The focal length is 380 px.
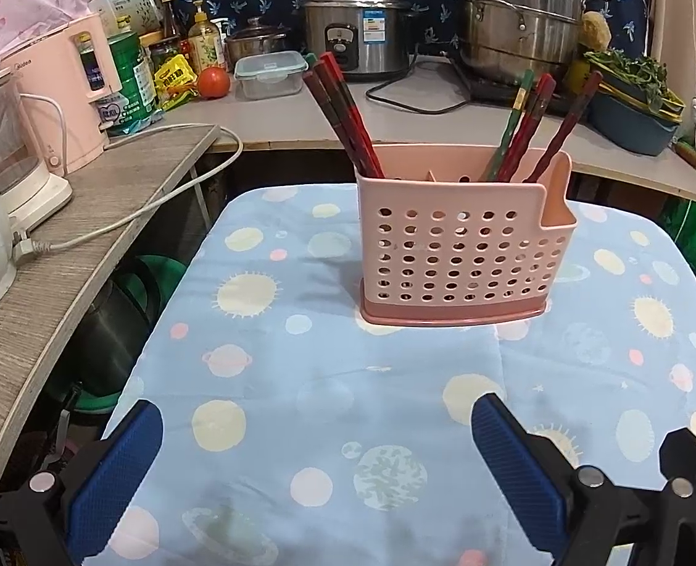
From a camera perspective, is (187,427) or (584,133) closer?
(187,427)

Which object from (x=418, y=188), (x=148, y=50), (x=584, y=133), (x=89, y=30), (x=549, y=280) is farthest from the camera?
(x=148, y=50)

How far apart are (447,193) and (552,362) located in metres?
0.179

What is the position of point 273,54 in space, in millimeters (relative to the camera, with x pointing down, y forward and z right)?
(-527, 747, -161)

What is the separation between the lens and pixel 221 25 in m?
0.826

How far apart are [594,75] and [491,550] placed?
0.319 metres

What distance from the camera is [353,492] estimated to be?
0.762 ft

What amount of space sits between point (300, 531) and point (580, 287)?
0.354 m

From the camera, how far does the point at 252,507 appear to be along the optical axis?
8.80 inches

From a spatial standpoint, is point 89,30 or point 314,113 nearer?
point 89,30

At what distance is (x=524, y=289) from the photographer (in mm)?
315

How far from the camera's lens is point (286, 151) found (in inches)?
22.45

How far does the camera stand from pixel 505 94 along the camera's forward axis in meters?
0.630

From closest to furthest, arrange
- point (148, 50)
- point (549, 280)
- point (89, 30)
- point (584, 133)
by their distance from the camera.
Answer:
point (549, 280), point (89, 30), point (584, 133), point (148, 50)

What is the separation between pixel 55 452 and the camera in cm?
39.3

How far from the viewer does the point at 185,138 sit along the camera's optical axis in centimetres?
50.8

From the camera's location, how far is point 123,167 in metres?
0.456

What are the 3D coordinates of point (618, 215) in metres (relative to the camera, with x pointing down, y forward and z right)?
(-0.100, 0.454, 0.406)

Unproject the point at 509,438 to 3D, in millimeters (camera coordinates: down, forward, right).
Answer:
(40, 87, 43)

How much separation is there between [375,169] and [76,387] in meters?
0.488

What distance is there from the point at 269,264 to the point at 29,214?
1.066 ft

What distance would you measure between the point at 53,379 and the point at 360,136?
55.9cm
